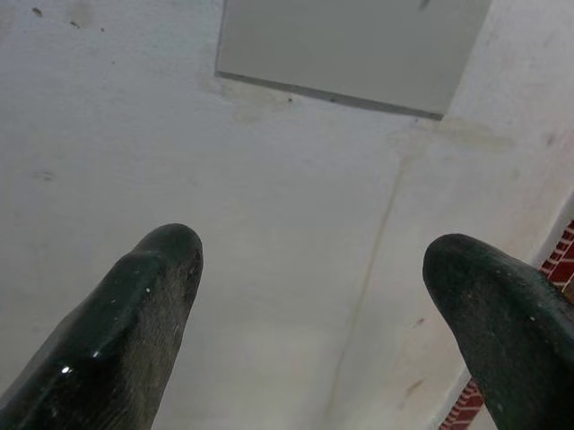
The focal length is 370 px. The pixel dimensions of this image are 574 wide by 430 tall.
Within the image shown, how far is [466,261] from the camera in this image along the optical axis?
8.7cm

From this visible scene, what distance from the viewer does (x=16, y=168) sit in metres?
0.44

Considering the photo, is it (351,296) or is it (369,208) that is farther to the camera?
(351,296)

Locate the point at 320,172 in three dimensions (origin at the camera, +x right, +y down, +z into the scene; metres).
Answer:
(0.043, -0.058, 0.502)

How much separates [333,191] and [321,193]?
0.02 m

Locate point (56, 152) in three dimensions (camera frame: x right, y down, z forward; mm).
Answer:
(-282, -75, 439)

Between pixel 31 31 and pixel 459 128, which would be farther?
pixel 459 128

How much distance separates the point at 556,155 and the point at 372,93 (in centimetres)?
32.0

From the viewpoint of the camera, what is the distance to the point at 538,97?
0.50 metres

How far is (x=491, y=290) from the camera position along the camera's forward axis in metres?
0.08

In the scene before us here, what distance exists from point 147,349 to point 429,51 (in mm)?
481

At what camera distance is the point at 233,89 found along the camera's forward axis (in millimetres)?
432

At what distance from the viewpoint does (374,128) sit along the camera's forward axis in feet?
1.58

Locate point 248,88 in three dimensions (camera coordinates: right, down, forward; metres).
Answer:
(-0.048, -0.151, 0.434)

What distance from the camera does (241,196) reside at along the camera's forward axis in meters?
0.50

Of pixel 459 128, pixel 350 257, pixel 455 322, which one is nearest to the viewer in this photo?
pixel 455 322

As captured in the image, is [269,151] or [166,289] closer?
[166,289]

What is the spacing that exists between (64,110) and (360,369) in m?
0.67

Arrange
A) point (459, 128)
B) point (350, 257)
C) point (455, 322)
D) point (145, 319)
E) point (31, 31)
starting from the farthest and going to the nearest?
point (350, 257) → point (459, 128) → point (31, 31) → point (455, 322) → point (145, 319)

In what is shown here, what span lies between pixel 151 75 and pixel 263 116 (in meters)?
0.14

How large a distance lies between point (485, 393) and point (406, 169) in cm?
47.5

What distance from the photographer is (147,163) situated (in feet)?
1.51

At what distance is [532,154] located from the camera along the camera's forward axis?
542 mm
